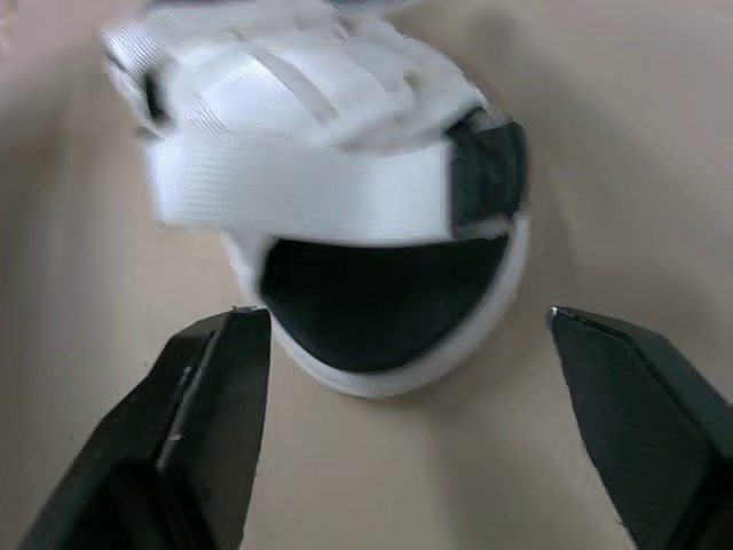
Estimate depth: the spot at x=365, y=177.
9.9 cm, roughly.
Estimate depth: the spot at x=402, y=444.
11.5 cm, roughly.
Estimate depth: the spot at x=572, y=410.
10.8 cm, roughly.
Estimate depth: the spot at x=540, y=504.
9.9 cm, roughly.
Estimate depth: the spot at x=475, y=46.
18.6 cm, roughly.
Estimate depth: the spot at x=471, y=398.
11.6 cm, roughly.
